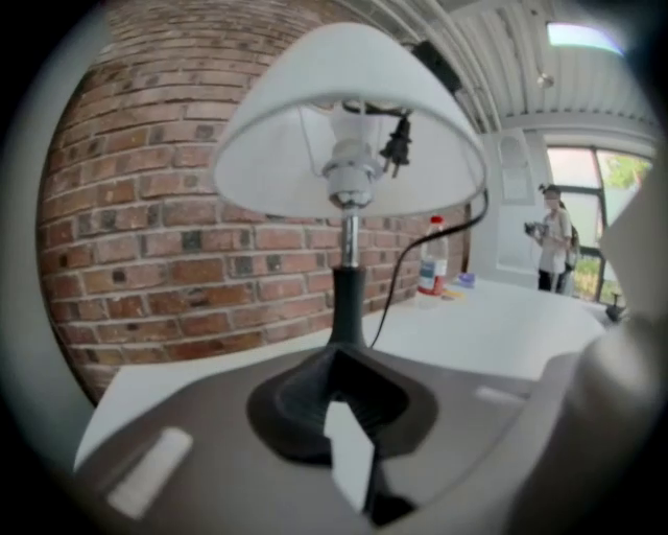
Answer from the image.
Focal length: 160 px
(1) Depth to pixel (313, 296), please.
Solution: 40.8cm
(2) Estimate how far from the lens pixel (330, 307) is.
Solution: 44.4cm
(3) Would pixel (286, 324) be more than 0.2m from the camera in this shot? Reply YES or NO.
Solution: YES
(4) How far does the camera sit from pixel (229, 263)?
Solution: 28.7cm
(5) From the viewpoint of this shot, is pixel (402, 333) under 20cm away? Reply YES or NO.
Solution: NO
